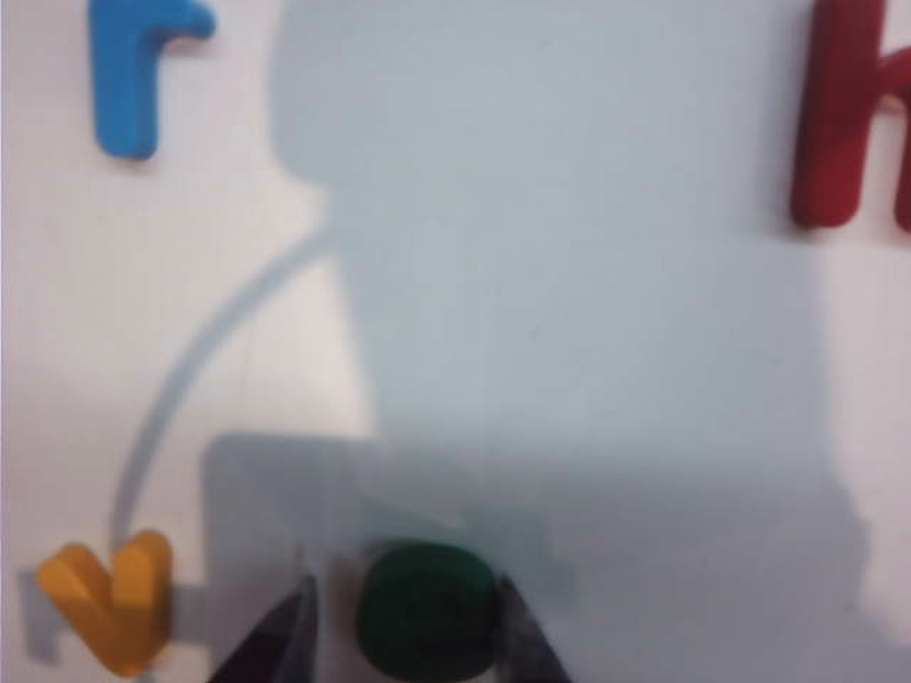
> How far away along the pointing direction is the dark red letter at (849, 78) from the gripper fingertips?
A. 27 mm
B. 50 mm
A
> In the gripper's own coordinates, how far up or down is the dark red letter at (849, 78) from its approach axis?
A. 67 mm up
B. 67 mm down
A
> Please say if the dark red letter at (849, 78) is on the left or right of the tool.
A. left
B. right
B
